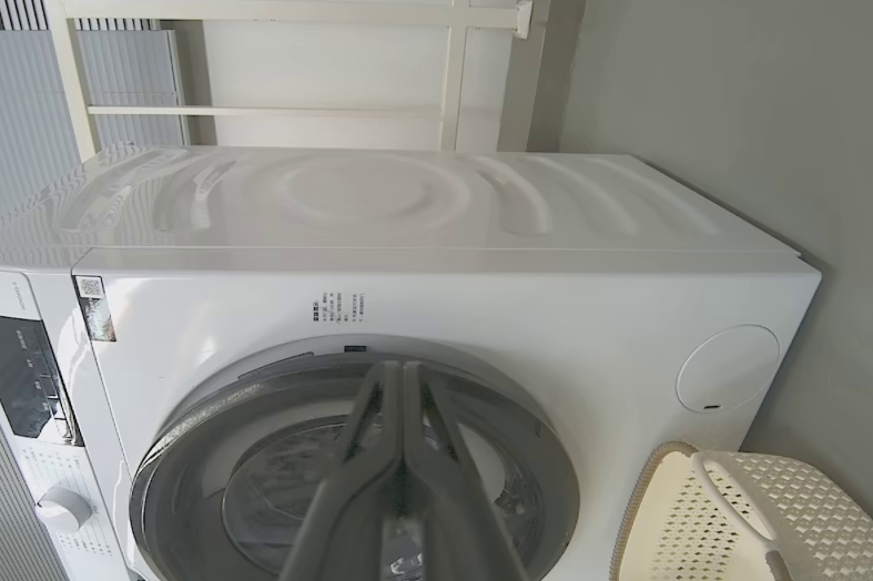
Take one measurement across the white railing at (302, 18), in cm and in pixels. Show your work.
True size ≈ 94.9 cm
Edge pixels: (48, 25), (530, 12)
Size in the image = √((530 - 48)² + (25 - 12)²) = 482 px
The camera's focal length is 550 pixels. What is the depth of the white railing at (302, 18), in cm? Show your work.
Distance from the camera = focal length × true size / size in the image = 550 × 94.9 / 482 = 108.3 cm
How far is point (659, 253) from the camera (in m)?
0.501
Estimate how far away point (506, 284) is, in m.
0.467
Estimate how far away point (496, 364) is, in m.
0.509
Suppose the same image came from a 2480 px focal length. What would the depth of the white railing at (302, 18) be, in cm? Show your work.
Distance from the camera = focal length × true size / size in the image = 2480 × 94.9 / 482 = 488.3 cm
